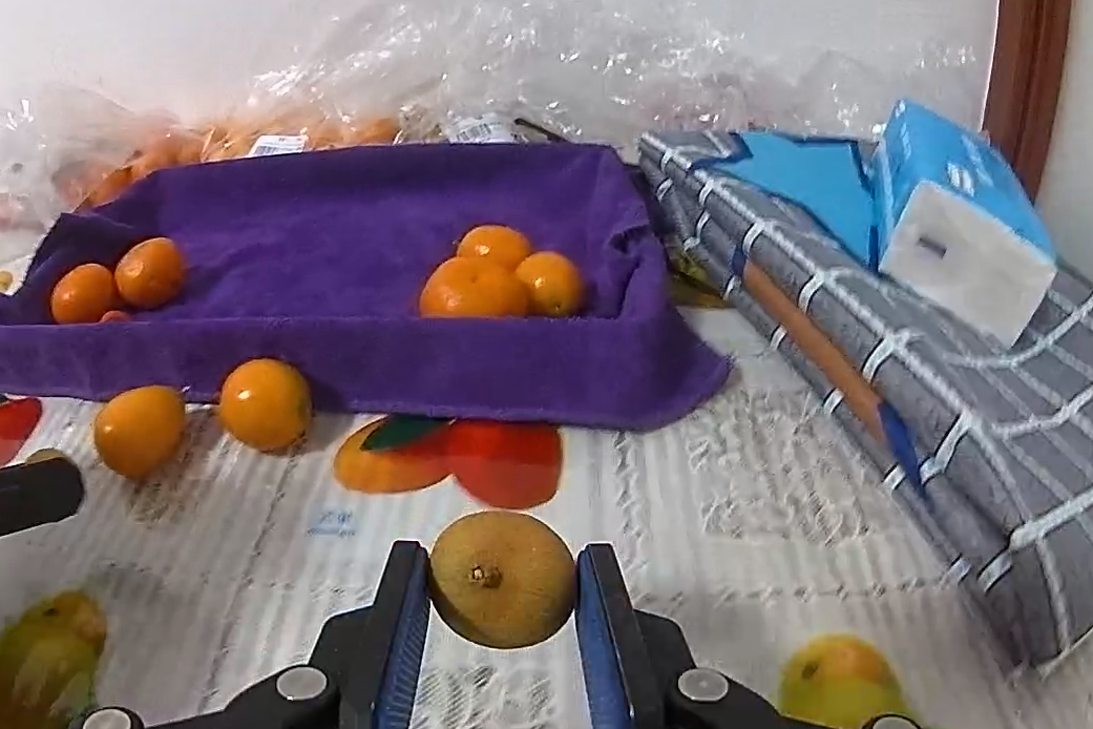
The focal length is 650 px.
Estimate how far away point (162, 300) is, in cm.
31.1
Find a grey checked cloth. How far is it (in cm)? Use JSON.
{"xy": [1028, 506], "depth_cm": 14.7}
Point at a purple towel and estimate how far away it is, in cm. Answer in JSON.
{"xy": [311, 254], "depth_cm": 34.8}
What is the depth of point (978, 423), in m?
0.166
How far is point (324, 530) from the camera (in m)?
0.207
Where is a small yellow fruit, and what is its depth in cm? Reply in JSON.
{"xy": [503, 577], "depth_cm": 10.9}
